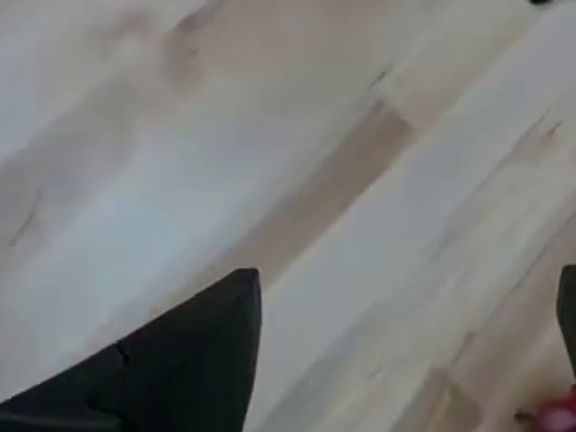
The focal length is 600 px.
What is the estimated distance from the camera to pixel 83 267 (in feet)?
0.974

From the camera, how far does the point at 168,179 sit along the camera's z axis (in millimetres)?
308

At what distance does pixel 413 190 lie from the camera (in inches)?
12.87

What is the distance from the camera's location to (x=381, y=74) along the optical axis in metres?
0.334

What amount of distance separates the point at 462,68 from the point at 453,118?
0.106ft

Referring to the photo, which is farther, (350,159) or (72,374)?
(350,159)

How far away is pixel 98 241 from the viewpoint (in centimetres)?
29.9

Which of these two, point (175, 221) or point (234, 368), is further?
point (175, 221)

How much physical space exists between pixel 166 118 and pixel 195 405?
0.250 m

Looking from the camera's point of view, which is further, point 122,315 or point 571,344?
point 122,315

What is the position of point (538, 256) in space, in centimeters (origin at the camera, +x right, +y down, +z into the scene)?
(14.5, 2.4, 33.3)

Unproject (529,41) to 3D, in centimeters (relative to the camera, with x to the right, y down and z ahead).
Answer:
(15.0, -10.9, 35.2)

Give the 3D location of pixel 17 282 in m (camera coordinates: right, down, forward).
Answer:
(-0.124, 0.030, 0.292)

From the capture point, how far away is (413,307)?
0.318m

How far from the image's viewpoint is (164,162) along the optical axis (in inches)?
12.16

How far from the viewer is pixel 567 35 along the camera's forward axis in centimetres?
35.7

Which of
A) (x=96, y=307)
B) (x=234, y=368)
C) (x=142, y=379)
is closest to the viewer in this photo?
(x=142, y=379)

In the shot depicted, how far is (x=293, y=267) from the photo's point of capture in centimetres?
31.2

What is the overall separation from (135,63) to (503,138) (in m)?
0.209

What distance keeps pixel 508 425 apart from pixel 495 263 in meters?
0.088

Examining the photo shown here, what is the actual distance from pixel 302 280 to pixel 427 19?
17.1 centimetres

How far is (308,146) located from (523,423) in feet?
0.632

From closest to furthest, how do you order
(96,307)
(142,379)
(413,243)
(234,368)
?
(142,379), (234,368), (96,307), (413,243)
